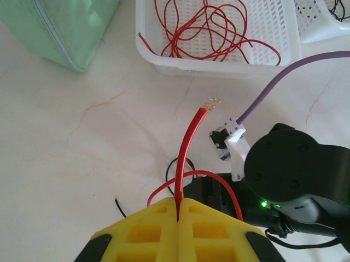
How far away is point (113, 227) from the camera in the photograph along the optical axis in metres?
0.068

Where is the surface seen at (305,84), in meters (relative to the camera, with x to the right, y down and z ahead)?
(0.280, -0.099, 0.459)

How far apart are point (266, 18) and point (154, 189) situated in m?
0.383

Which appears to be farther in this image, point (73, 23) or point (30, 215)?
point (30, 215)

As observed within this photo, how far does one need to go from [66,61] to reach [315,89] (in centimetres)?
48.8

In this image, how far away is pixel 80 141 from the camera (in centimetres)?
36.1

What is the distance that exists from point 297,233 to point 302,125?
0.207m

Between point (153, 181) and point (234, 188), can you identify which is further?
point (153, 181)

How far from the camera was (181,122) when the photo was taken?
396 millimetres

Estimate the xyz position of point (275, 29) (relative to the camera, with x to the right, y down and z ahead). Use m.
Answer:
(0.182, -0.185, 0.389)

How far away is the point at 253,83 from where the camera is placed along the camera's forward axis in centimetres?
43.9

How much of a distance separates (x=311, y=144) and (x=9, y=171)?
40.4 centimetres

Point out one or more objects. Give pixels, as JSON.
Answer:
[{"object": "red cable", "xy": [187, 145]}]

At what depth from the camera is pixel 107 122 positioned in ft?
1.230

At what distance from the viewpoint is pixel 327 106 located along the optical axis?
456 mm

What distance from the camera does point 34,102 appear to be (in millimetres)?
363

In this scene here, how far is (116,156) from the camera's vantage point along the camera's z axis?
14.36 inches

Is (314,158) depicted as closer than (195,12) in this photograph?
Yes
